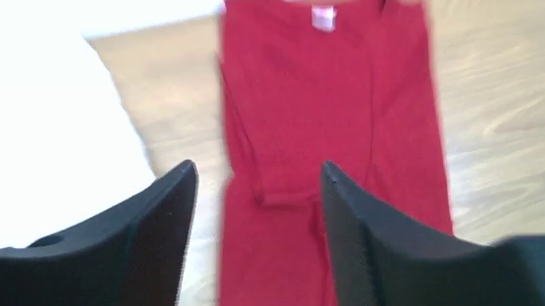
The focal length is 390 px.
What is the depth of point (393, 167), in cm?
43.0
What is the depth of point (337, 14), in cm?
49.5
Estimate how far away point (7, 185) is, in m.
0.357
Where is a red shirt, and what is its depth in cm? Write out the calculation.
Position in the image: (343, 96)
Edges: (233, 171), (444, 171)
Size in the image = 444 - 233 = 211 px
Actual size: about 23.9 cm
Depth = focal length * actual size / size in the image = 390 * 23.9 / 211 = 44.2 cm
